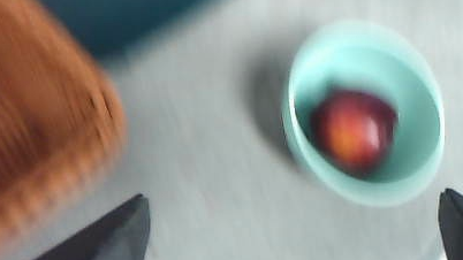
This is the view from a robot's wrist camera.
1. The apple would fall on which page of a book spread, right or left, if the image is printed as-is?
Right
2. If the bowl at <348, 54> were pushed to the right in the image, would it end up nearer the photo's centre?
No
